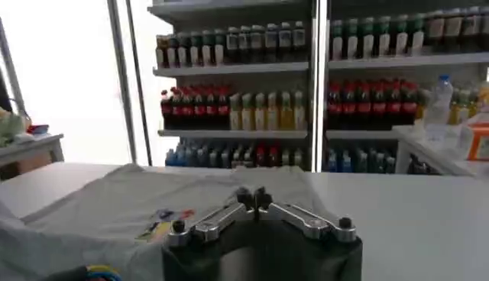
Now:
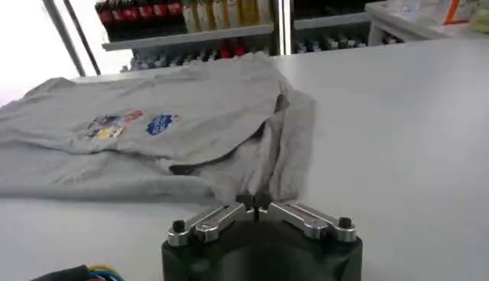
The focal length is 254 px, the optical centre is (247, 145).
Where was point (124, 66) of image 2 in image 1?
[171, 149]
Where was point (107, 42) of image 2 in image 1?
[162, 129]
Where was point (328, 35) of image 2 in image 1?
[358, 145]
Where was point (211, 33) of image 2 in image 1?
[251, 133]
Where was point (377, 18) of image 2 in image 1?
[404, 141]
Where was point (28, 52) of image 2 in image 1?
[96, 126]
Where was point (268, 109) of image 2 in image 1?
hidden
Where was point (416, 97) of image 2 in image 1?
[437, 239]
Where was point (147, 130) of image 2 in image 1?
hidden
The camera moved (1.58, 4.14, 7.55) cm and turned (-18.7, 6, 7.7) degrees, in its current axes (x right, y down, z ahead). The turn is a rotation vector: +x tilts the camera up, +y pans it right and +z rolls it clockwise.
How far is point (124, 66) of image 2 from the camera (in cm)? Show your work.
Same point in image 1: (171, 149)
Lens distortion: small
Corrected for the turn = (171, 149) rotated by (18.7, -6, -7.7) degrees = (132, 75)
Disparity in y = 75 - 66 = 9 px, too small to triangulate
Depth ≈ 143.9 cm
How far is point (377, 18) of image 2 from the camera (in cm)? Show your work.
Same point in image 1: (404, 141)
Lens distortion: small
Corrected for the turn = (404, 141) rotated by (18.7, -6, -7.7) degrees = (371, 37)
Disparity in y = 37 - 18 = 19 px
Pixels from centre = 37 - 145 = -108 px
Depth = (focal length * move down - pixels from centre * move ahead) / disparity = (254 * 4.14 - (-108) * 7.55) / 19 = (1051.56 - (-815.4)) / 19 = 1866.96 / 19 = 98.3 cm
